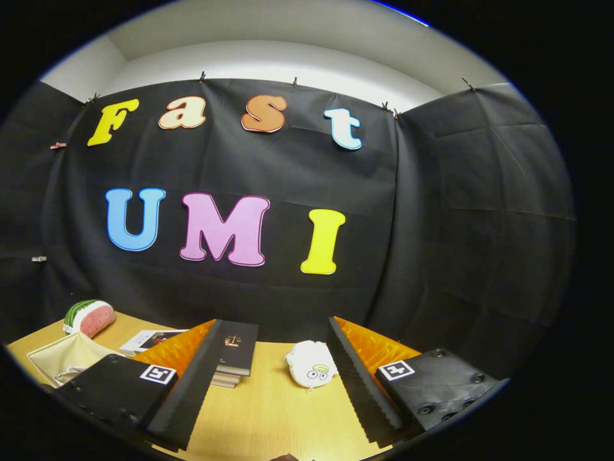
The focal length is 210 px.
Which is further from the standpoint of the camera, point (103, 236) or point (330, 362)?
point (103, 236)

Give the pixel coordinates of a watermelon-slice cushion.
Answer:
(89, 317)

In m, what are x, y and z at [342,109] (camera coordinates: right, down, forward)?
(0.204, -0.695, 0.887)

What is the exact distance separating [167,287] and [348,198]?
3.027ft

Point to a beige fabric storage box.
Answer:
(62, 358)

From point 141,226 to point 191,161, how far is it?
38.3cm

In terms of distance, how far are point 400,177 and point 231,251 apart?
0.926m

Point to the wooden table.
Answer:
(264, 416)

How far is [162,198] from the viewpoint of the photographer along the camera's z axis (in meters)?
0.699

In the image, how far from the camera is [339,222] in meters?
0.920

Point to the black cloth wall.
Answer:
(437,223)

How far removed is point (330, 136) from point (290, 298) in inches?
33.59

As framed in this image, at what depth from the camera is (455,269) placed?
0.689 m

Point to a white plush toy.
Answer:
(310, 372)

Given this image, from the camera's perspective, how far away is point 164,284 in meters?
0.720

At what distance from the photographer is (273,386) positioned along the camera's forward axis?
42.9cm

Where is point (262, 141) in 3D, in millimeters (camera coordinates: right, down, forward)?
(-173, -432, 794)

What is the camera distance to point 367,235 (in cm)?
96.6

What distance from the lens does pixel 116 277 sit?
2.090 feet

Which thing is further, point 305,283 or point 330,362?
point 305,283

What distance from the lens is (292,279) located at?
2.839 ft
